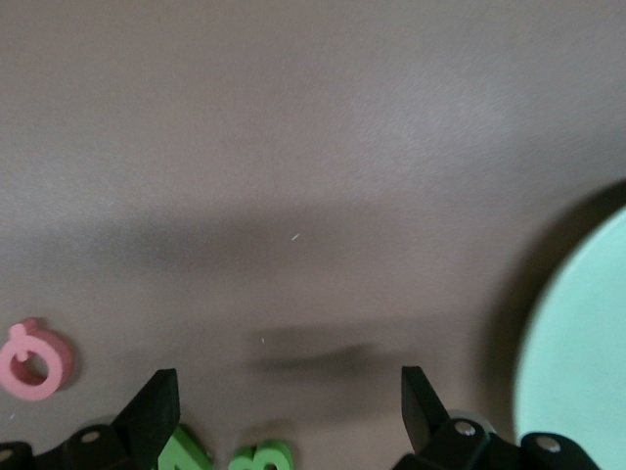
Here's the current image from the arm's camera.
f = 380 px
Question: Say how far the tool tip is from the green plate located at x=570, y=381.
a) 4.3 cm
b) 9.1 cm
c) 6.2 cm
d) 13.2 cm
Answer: d

